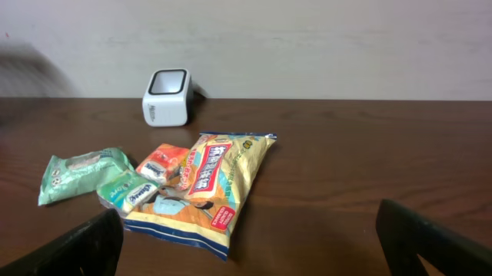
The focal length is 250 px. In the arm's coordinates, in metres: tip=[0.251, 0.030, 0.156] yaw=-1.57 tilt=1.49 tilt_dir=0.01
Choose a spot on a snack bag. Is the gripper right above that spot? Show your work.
Snack bag: at (74, 175)
Where the gripper would land: below the picture
Offset right in the picture ≈ -0.234 m
Offset up in the picture ≈ 0.195 m
Picture right, in the arm's axes = (cos(yaw), sin(yaw)) = (cos(-1.57), sin(-1.57)) = (0.001, -1.000)
Picture up, in the arm's axes = (-sin(yaw), cos(yaw)) = (1.000, 0.001)
Move = offset right * picture right + offset up * picture up = -0.234 * (0.001, -1.000) + 0.195 * (1.000, 0.001) = (0.195, 0.234) m
Target = tip + move = (0.251, 0.030) + (0.195, 0.234) = (0.446, 0.264) m
Length of the move = sqrt(0.195^2 + 0.234^2) = 0.305 m
Lined up (within 0.02 m)? 0.305 >= 0.02, so no
